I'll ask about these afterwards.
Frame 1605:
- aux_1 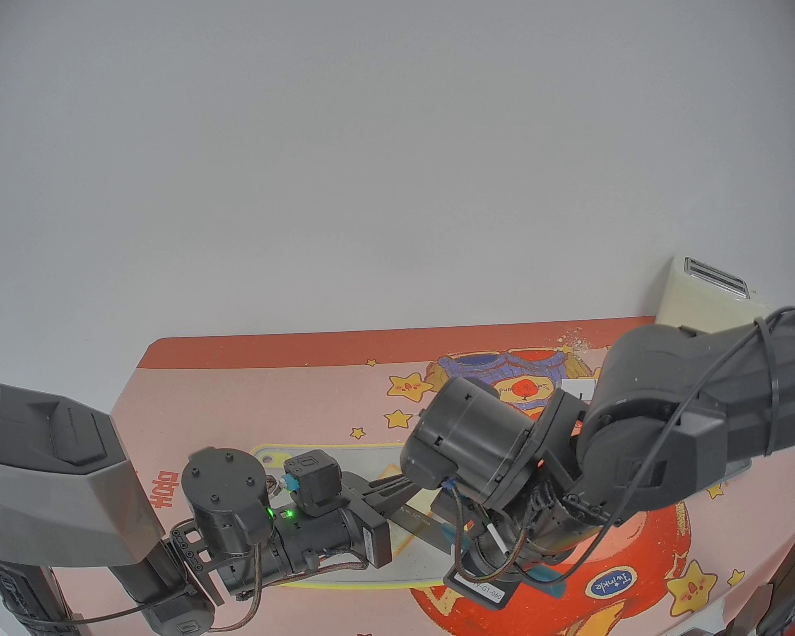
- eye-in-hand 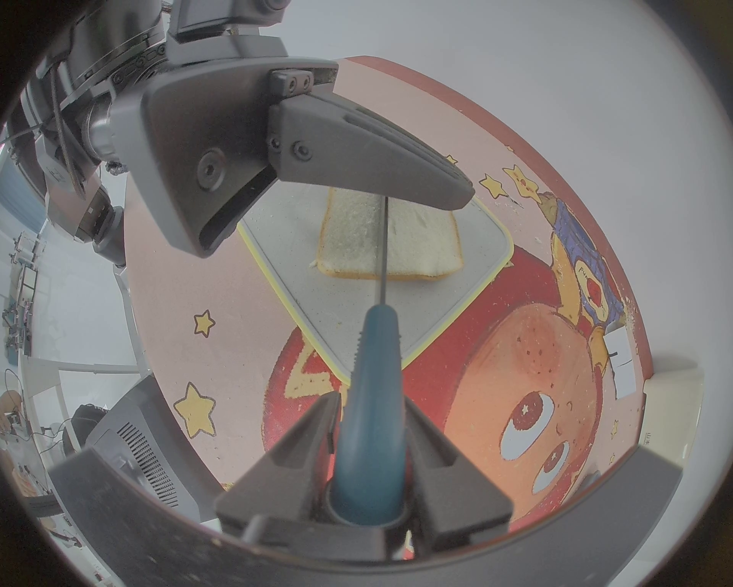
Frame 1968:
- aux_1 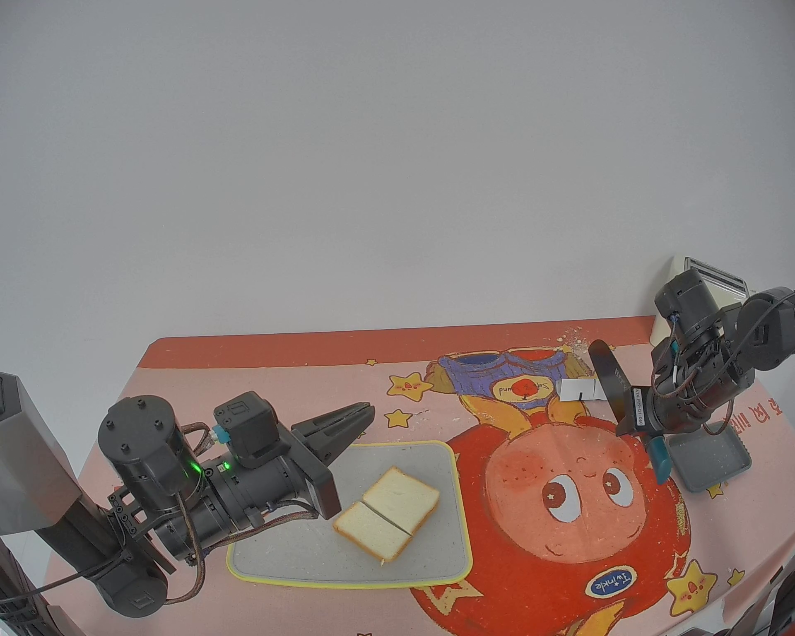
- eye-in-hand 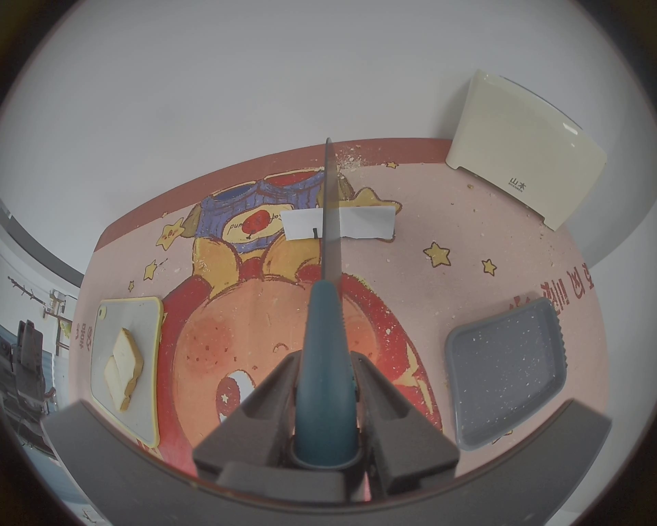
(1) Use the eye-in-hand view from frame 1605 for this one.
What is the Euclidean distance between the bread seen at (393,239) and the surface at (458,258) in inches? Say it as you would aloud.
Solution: Two inches.
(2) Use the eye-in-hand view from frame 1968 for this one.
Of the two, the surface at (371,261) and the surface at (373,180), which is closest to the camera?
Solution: The surface at (371,261).
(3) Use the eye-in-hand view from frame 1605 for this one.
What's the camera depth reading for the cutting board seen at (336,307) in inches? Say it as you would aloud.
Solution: Five inches.
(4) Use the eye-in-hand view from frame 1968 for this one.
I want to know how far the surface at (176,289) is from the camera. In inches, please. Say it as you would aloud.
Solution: Seven inches.
